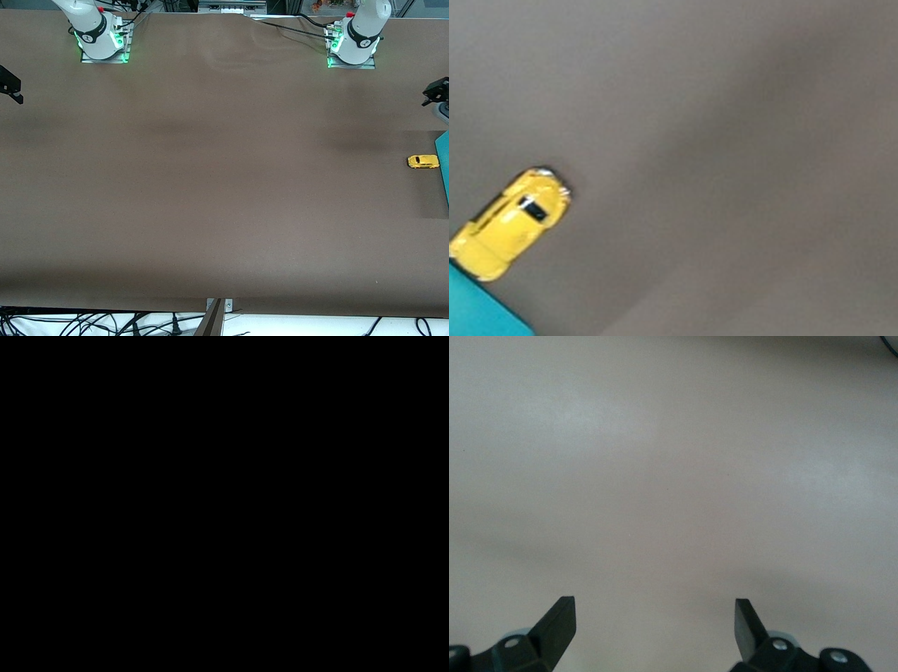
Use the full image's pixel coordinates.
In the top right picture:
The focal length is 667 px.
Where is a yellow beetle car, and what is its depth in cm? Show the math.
Pixel: (510, 223)
Opposite edges: (464, 268), (558, 178)
Apparent size = √((558 − 464)² + (268 − 178)²) = 130 px
Real size ≈ 10.7 cm
Distance = focal length × real size ÷ apparent size = 667 × 10.7 ÷ 130 = 54.9 cm
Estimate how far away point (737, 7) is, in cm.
51.3
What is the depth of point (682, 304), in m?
0.596
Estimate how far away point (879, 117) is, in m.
0.556
